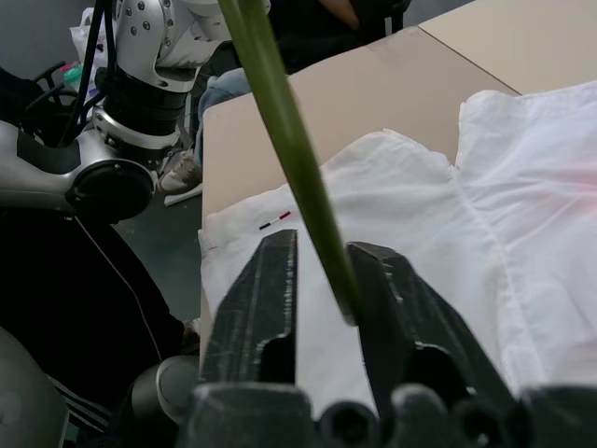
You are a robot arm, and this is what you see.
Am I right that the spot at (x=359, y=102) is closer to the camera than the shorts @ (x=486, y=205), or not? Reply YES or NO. NO.
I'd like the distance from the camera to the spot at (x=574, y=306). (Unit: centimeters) 22.4 cm.
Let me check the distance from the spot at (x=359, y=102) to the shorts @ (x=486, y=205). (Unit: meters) 0.255 m.
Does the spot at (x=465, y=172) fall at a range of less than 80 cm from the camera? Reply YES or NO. YES.
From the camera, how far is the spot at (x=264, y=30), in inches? 2.7 in.
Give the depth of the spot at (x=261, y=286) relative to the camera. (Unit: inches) 2.7 in.
